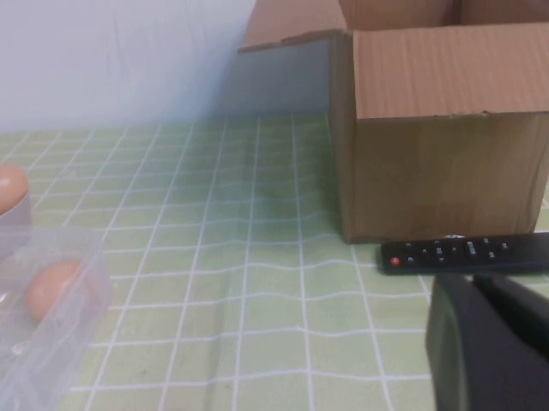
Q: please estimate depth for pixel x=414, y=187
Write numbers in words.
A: forty-one centimetres
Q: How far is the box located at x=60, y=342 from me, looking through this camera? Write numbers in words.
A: thirty-three centimetres
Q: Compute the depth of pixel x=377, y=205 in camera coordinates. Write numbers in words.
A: forty-three centimetres
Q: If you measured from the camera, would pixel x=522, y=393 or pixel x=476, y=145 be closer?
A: pixel x=522, y=393
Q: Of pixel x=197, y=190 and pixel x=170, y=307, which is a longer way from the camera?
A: pixel x=197, y=190
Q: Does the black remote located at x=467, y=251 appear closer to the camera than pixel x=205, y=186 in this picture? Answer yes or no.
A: yes
